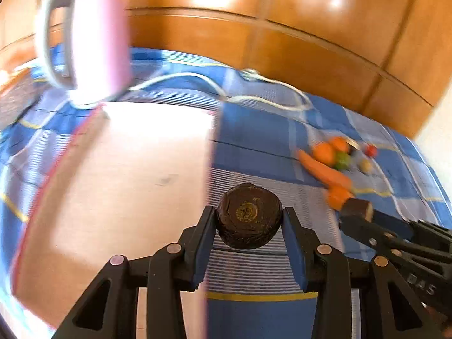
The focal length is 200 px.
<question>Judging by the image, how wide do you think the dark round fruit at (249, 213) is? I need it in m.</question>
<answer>0.036</answer>
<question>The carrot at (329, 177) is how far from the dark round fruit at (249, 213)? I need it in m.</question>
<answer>0.196</answer>
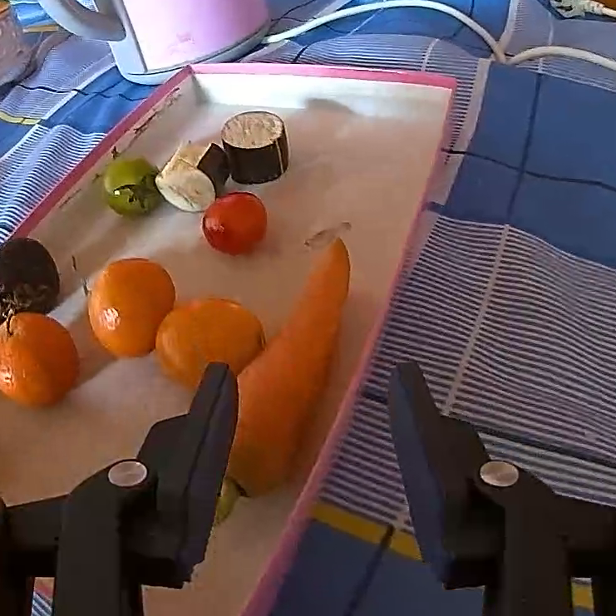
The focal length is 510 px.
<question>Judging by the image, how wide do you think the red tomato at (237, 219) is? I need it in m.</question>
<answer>0.029</answer>
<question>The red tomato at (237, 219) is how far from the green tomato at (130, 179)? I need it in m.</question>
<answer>0.067</answer>
